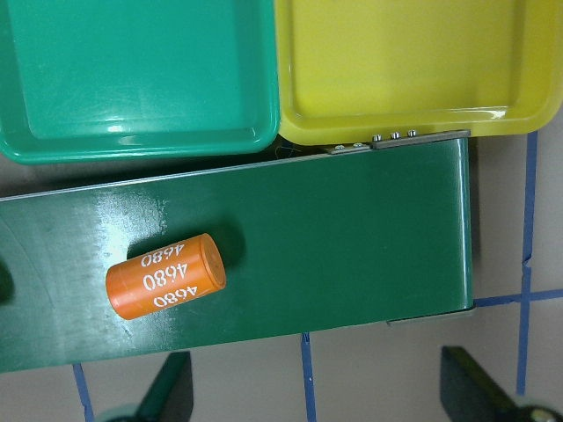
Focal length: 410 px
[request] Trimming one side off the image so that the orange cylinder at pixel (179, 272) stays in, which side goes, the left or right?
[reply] right
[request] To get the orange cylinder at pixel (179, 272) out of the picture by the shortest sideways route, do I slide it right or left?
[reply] left
